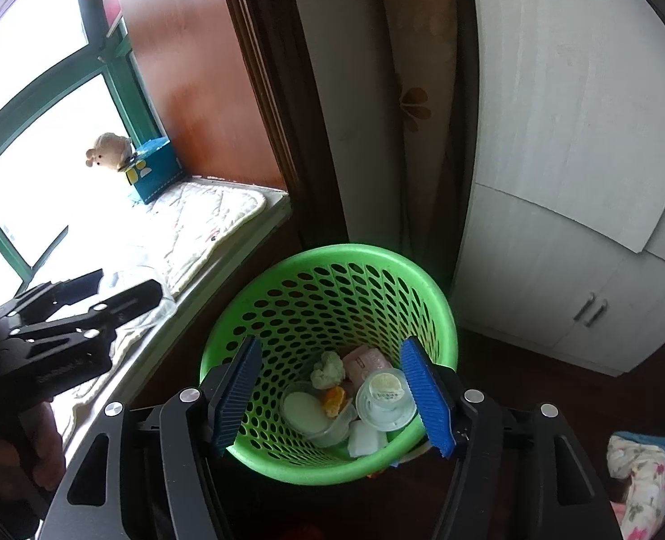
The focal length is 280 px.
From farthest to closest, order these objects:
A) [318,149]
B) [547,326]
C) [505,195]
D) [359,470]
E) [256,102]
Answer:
[547,326] > [505,195] > [318,149] > [256,102] > [359,470]

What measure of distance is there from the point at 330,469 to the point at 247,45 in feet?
1.319

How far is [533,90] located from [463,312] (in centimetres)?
58.7

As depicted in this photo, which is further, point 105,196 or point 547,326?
point 105,196

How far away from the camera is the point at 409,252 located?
0.818m

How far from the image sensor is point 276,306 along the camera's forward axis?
1.222 ft

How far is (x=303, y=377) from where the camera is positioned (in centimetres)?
43.7

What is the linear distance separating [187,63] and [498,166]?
493 mm

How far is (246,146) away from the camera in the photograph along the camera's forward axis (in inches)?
13.20

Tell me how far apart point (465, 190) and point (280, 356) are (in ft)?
1.736

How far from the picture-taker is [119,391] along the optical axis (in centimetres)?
21.5

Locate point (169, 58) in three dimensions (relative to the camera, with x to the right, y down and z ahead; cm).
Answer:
(-24.1, -31.3, 26.4)

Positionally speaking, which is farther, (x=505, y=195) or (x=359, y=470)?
(x=505, y=195)

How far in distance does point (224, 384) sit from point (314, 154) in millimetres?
340

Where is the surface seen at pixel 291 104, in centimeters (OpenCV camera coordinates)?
(-4.9, -19.9, 28.8)

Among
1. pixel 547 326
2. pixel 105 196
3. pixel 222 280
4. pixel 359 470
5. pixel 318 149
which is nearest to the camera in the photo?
pixel 359 470

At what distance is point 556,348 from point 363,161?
2.301 feet

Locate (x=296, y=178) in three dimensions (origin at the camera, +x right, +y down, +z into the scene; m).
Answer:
(-0.048, -0.121, 0.351)

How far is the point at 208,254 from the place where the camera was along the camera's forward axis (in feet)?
0.986

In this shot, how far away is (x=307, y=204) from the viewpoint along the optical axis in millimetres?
389

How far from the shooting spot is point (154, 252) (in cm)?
33.9

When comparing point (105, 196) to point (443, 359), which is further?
point (105, 196)

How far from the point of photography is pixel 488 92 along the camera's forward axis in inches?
11.45
